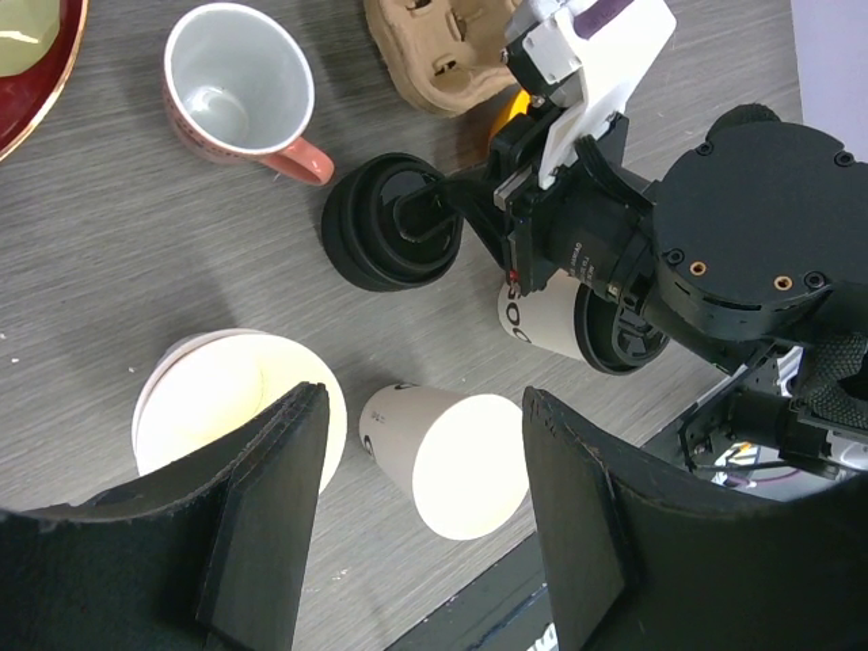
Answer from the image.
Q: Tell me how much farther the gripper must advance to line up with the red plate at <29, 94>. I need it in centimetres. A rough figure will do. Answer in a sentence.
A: In the gripper's forward direction, the gap from the tips to the red plate at <29, 94> measures 18cm.
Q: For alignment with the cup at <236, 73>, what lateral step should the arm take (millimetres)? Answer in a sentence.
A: The sideways correction needed to align the end effector with the cup at <236, 73> is 108mm to the left.
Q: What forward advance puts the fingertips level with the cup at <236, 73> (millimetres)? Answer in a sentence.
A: The along-axis distance from the fingertips to the cup at <236, 73> works out to 224mm.
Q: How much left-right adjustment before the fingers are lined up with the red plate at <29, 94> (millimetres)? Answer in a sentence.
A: Lining my fingers up with the red plate at <29, 94> takes a sideways move of 202mm to the left.
